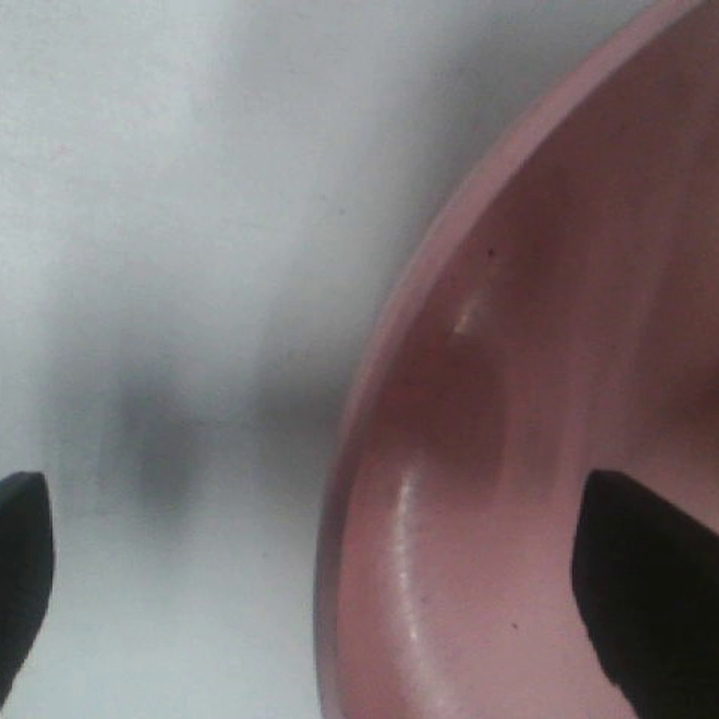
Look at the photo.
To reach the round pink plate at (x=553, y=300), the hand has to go right.
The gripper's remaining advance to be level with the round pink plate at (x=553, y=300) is 0.017 m.
